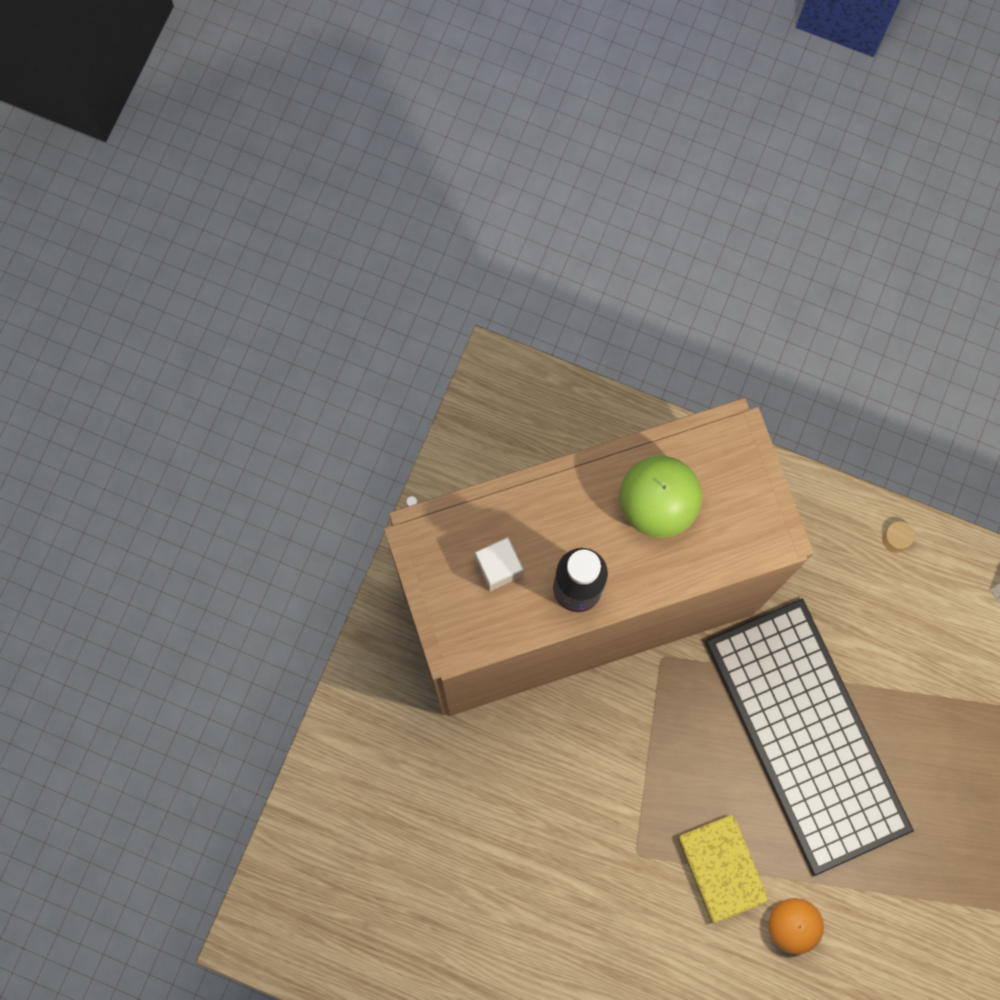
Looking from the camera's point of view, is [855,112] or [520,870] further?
[855,112]

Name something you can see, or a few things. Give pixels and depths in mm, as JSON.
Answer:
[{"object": "keyboard", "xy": [808, 737], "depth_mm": 2070}, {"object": "sponge", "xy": [723, 869], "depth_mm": 2029}]

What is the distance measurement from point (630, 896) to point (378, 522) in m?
1.017

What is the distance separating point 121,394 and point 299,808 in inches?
43.56

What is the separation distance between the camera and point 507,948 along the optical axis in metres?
2.035

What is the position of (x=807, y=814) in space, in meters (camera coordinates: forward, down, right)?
(2.051, 0.367, 0.359)

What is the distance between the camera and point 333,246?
3.005m

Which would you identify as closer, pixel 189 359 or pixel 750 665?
pixel 750 665

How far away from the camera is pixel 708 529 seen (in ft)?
5.786

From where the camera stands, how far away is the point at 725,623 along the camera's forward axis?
2.107 meters

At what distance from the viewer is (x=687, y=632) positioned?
2062 mm

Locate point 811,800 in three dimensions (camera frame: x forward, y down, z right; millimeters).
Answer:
(2054, 352, 365)

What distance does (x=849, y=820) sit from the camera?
6.734 feet

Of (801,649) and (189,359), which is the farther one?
(189,359)

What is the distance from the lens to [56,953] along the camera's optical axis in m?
2.751

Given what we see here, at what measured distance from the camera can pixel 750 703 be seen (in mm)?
2078

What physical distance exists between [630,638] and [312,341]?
3.993 feet

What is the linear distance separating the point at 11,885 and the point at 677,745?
1.241 m
